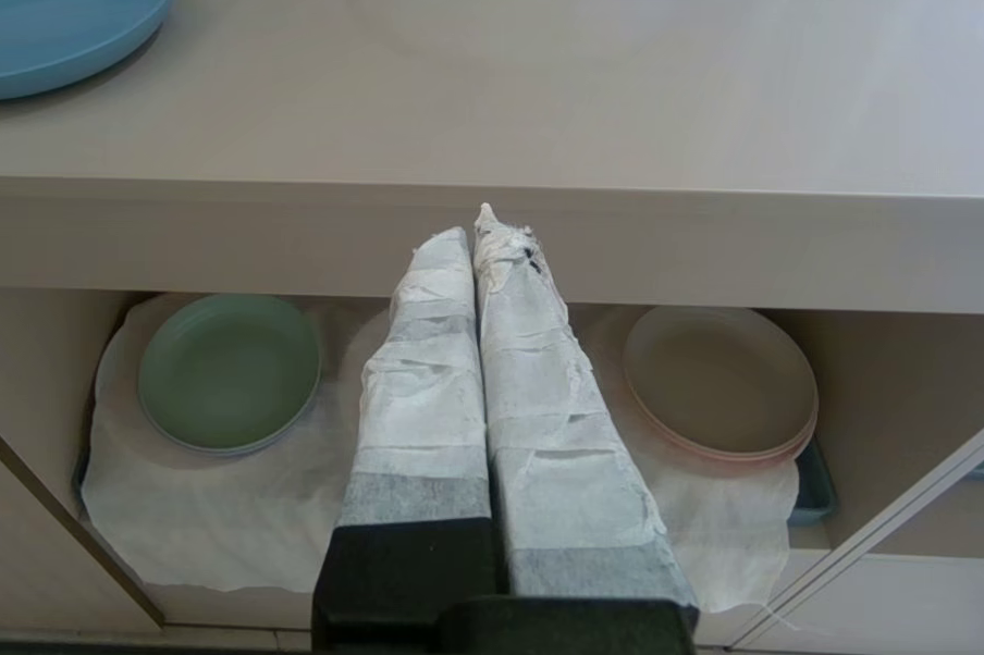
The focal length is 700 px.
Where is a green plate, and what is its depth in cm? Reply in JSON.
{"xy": [229, 370], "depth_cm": 76.0}
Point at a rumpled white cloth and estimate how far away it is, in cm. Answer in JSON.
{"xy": [226, 519], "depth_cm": 70.2}
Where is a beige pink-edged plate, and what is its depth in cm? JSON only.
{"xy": [722, 382], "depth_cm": 72.2}
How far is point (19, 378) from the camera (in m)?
0.610
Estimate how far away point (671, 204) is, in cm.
33.2
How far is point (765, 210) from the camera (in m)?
0.334
